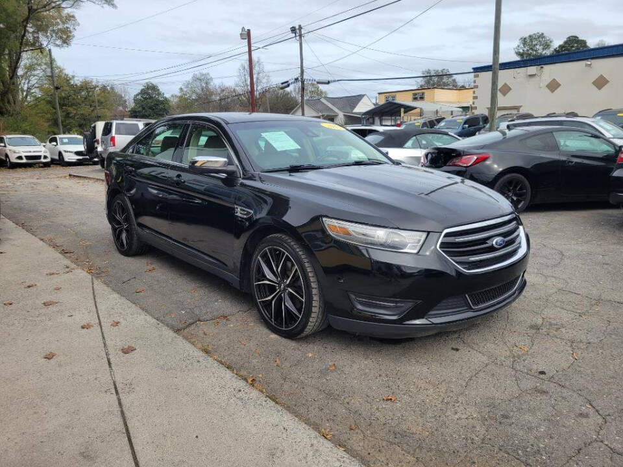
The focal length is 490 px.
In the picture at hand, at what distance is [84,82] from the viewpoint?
2120 inches

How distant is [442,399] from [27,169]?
23999 millimetres

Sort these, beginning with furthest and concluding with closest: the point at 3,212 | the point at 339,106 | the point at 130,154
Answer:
the point at 339,106 > the point at 3,212 > the point at 130,154

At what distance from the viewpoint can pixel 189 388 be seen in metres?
2.92

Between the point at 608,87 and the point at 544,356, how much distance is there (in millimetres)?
27272

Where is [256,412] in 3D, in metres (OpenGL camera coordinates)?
(-0.30, -0.97, -2.68)

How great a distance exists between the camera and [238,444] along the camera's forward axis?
2424mm

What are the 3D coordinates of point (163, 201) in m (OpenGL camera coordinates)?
(-1.44, 0.31, -4.80)

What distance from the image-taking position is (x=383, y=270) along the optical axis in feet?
9.81

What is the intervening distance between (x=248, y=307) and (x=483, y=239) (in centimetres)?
204

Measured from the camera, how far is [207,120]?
14.7 feet

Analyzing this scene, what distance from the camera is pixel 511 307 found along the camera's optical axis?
4.08 meters

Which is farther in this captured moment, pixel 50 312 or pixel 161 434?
pixel 50 312

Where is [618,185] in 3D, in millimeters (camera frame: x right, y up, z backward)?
(3984, 618, -6383)

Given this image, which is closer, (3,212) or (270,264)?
(270,264)

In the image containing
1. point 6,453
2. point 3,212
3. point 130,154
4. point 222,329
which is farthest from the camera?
point 3,212

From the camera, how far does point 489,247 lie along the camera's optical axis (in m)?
3.24

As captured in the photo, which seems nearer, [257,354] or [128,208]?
[257,354]

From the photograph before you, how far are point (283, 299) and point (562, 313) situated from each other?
89.0 inches

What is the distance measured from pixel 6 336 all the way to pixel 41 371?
2.46 feet

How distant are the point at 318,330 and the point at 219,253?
118 centimetres

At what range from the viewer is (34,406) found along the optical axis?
8.99 ft

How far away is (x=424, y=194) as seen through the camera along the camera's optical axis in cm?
344
